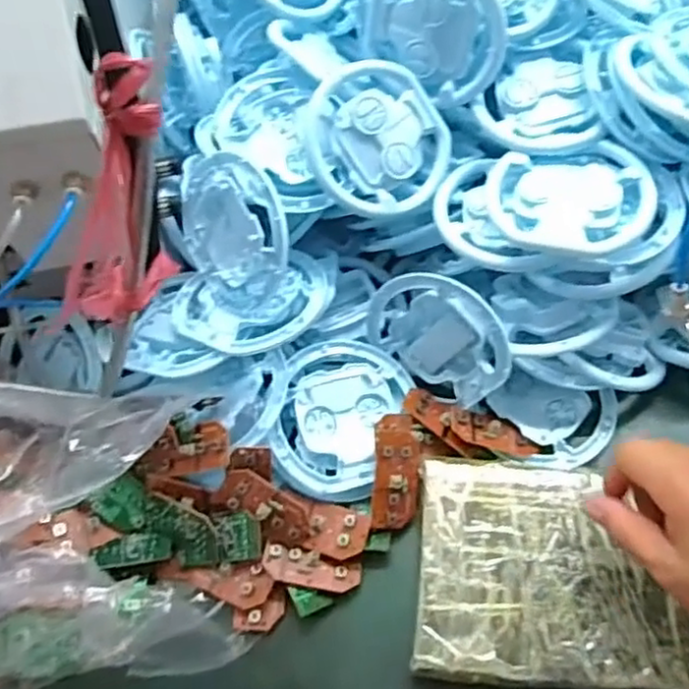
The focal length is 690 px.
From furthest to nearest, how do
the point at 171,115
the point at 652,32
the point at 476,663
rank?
the point at 171,115 > the point at 652,32 > the point at 476,663

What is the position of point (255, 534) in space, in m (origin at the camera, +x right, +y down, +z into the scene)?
(-0.054, 0.115, 0.441)

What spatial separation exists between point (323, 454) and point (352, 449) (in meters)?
0.020

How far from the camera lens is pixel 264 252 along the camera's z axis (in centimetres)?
43.3

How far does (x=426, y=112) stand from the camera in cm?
46.6

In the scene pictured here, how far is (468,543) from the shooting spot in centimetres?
42.8

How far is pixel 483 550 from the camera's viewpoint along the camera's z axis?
0.425m

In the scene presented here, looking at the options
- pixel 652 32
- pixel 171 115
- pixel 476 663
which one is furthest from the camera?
pixel 171 115

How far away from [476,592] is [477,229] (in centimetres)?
22.5

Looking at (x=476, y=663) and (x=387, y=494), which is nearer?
(x=476, y=663)

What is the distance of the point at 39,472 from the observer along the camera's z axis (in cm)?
37.9

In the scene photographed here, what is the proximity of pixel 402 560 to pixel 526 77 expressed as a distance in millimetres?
340

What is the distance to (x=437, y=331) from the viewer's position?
1.565 feet

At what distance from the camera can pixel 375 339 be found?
496mm

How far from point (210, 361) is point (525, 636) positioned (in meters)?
0.247

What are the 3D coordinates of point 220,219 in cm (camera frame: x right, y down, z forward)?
(-8.3, -8.5, 46.4)

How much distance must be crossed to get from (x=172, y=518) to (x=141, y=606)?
0.073 m

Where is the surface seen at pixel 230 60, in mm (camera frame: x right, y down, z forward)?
(-89, -223, 525)

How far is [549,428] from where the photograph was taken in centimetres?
47.9

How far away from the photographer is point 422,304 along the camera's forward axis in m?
0.472

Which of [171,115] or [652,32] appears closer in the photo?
[652,32]

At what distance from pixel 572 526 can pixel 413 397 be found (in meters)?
0.128

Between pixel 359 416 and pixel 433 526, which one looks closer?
pixel 433 526
